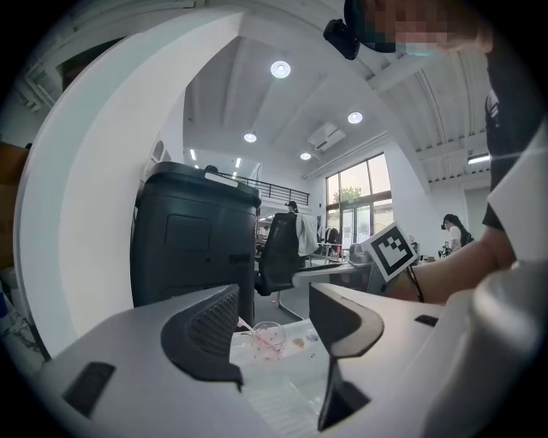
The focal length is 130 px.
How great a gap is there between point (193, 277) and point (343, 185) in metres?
6.507

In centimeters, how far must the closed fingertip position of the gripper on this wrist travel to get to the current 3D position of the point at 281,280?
88.4

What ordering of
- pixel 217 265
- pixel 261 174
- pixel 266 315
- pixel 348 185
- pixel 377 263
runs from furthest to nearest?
pixel 261 174 > pixel 348 185 > pixel 266 315 > pixel 217 265 > pixel 377 263

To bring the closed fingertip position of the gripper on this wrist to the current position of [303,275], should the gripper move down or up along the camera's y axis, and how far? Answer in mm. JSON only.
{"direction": "down", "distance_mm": 35}

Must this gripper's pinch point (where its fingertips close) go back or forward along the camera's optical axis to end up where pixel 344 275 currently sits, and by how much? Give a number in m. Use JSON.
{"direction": "forward", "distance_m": 0.054}

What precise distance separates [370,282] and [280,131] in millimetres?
6196

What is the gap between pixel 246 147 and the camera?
5.667 m

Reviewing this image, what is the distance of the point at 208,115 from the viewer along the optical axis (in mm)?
4170

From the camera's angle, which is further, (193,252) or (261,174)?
(261,174)

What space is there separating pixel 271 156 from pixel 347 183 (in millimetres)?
3901

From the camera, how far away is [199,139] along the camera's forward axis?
4.918 metres

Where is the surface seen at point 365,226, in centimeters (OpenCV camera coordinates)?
(361.1, 25.5, 451.2)

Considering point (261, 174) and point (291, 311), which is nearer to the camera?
point (291, 311)

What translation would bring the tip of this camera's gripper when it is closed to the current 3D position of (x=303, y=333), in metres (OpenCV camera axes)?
(0.092, 0.335, 0.242)

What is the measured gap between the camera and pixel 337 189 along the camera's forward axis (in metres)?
5.799

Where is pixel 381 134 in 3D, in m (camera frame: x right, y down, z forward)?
(3.820, -3.044, 3.308)

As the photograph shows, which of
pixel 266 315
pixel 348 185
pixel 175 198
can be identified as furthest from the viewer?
pixel 348 185

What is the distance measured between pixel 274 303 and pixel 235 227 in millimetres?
1303

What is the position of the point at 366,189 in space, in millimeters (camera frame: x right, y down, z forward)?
(3735, -1240, 4543)

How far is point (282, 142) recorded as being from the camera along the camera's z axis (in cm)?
548.8

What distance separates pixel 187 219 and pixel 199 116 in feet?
20.998

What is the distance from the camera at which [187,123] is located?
14.156 ft

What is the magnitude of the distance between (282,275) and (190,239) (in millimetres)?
708

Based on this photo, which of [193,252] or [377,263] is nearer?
[377,263]

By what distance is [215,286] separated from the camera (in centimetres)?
45.1

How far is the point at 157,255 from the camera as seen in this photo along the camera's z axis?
1.088 feet

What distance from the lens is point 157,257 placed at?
0.330 m
